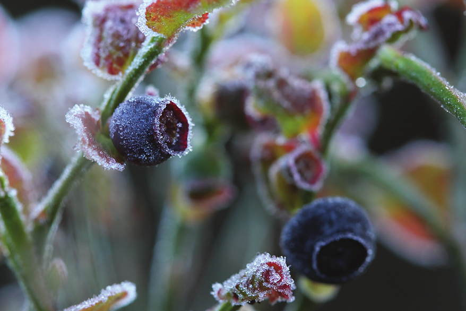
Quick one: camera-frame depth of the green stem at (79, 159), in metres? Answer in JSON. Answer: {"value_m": 0.060}
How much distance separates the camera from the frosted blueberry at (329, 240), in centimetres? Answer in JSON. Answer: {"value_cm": 6.4}
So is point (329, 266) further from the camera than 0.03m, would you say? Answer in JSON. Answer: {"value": true}
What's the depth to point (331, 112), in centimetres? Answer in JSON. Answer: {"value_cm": 7.5}
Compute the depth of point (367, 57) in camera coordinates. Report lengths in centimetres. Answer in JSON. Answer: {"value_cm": 7.0}
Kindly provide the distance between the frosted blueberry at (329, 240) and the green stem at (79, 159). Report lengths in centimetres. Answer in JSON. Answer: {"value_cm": 2.2}
